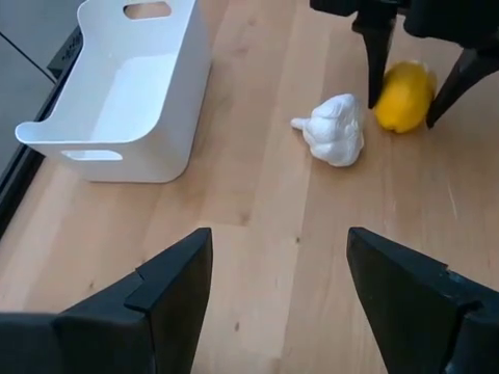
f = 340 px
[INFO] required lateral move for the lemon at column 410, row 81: right
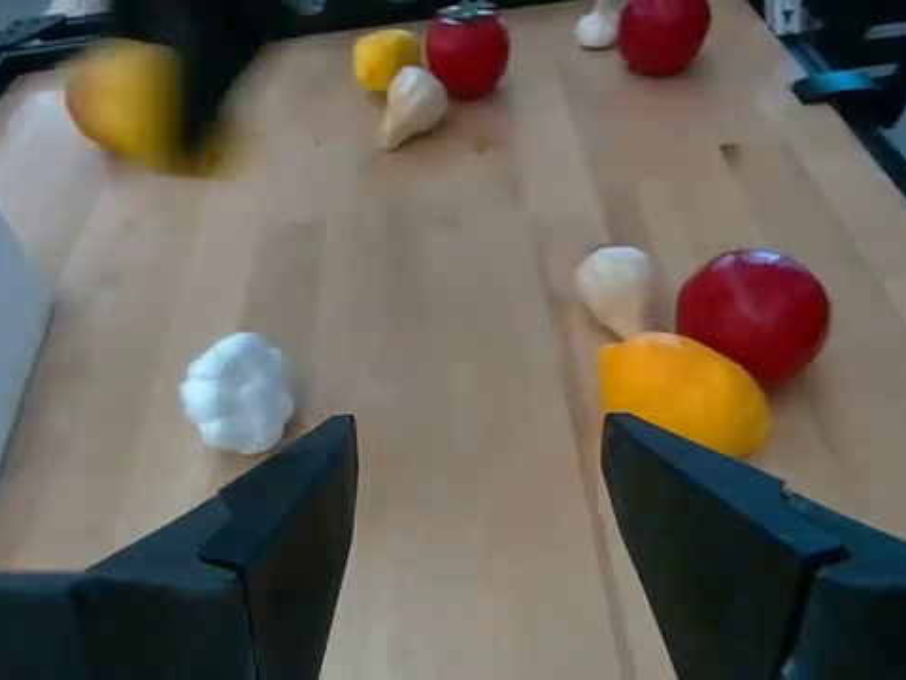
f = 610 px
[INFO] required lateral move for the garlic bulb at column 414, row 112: left
